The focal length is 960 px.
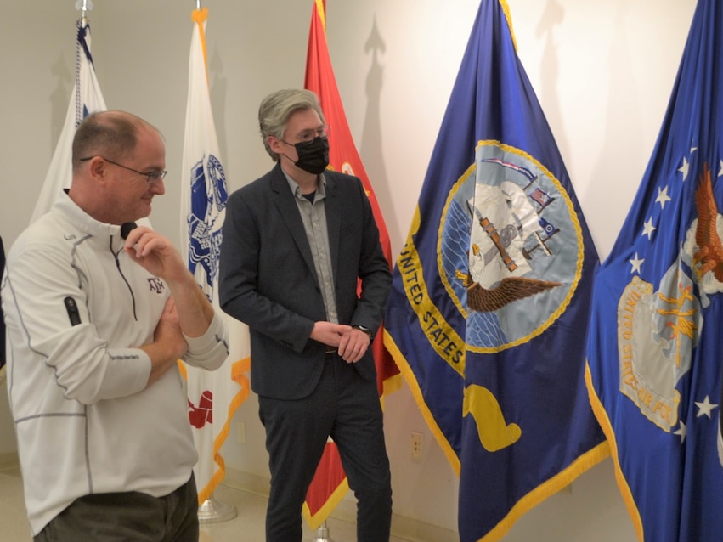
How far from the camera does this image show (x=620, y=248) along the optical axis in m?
2.94

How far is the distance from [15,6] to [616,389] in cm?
407

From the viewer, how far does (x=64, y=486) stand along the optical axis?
1.77 metres

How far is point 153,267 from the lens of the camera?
1.83 metres

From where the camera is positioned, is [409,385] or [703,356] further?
[409,385]

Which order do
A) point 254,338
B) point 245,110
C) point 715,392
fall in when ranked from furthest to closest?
point 245,110
point 254,338
point 715,392

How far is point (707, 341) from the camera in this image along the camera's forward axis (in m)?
2.69

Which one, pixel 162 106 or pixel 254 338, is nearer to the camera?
pixel 254 338

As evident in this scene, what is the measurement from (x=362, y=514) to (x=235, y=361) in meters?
1.26

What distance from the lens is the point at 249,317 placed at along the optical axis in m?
2.99

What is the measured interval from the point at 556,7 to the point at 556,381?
136cm

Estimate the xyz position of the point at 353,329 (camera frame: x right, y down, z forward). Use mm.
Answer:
(-25, 182, 3001)

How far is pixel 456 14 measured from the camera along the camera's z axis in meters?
3.83

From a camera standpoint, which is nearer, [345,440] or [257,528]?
[345,440]

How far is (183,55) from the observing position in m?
5.15

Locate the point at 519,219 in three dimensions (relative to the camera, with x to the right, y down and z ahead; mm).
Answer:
(529, -171, 3203)

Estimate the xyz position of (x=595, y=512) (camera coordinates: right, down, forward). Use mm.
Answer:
(858, 884, 3474)

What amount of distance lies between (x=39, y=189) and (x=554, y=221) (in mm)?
3413

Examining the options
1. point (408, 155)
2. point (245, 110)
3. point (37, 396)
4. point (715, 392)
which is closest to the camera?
point (37, 396)

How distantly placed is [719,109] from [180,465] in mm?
1767

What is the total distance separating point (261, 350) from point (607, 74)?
5.02 ft

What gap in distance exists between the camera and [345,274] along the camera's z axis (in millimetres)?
3144

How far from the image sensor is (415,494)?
411 cm
